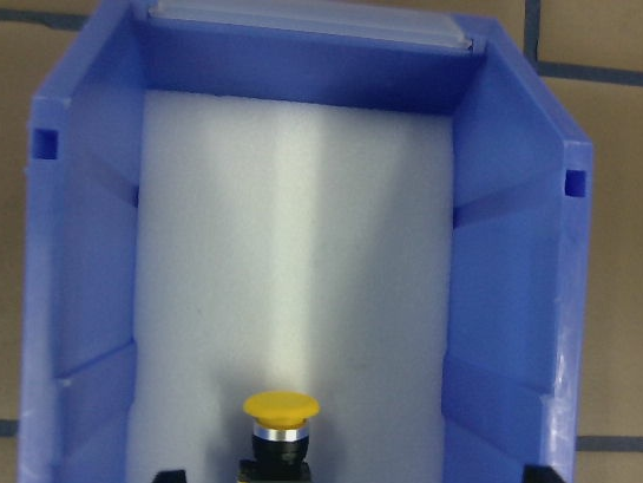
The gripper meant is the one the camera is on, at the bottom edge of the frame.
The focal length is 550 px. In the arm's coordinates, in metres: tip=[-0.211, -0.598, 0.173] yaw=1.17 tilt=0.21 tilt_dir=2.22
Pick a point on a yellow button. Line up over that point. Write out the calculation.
Yellow button: pixel (279, 410)
Where the gripper would land: (312, 413)
Offset right in the picture ~ -0.017 m
Offset up in the picture ~ 0.002 m
Picture right, in the arm's axes = (cos(yaw), sin(yaw)) = (cos(1.17), sin(1.17)) = (0.390, 0.921)
Picture up, in the arm's axes = (-sin(yaw), cos(yaw)) = (-0.921, 0.390)
Move = offset right * picture right + offset up * picture up = -0.017 * (0.390, 0.921) + 0.002 * (-0.921, 0.390) = (-0.008, -0.015) m
Target = tip + move = (-0.211, -0.598) + (-0.008, -0.015) = (-0.219, -0.613) m
Length of the move = sqrt((-0.008)**2 + (-0.015)**2) = 0.017 m
Lined up before the move (within 0.02 m)? 0.017 < 0.02, so yes
